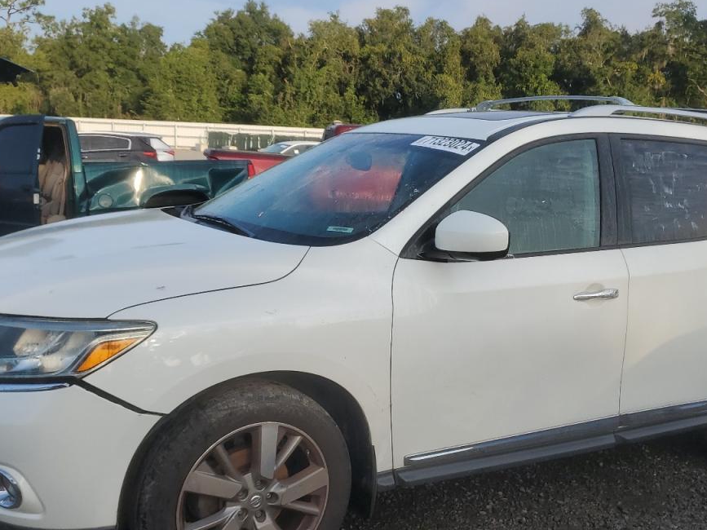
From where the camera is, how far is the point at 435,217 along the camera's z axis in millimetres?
3030

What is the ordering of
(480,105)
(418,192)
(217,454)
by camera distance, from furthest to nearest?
(480,105)
(418,192)
(217,454)

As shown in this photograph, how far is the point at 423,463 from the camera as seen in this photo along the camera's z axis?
2.99 metres

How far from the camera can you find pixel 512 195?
329 cm

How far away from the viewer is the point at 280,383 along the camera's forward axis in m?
2.74

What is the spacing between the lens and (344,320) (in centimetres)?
275

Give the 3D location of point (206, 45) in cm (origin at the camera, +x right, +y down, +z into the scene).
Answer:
(-1162, -1737, 6468)

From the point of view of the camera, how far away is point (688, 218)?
12.3 feet

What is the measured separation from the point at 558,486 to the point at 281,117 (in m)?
47.4

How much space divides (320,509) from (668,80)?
56.9 meters

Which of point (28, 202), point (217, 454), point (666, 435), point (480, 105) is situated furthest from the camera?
point (28, 202)

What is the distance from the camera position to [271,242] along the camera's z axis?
3028 mm

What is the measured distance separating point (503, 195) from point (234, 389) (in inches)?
54.2

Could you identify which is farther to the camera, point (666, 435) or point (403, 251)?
point (666, 435)

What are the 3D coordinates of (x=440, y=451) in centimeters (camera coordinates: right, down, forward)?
(33, 71, 302)

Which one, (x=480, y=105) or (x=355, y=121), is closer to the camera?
(x=480, y=105)

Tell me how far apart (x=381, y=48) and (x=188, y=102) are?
42.4 feet

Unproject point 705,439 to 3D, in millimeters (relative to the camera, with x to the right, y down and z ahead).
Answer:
(1883, 930, 4205)

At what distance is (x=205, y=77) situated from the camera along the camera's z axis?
173 feet

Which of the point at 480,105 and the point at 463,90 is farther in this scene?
the point at 463,90

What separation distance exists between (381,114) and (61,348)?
52.9 meters

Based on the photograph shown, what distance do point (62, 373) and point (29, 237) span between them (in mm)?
1183

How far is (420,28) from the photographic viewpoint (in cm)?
6106
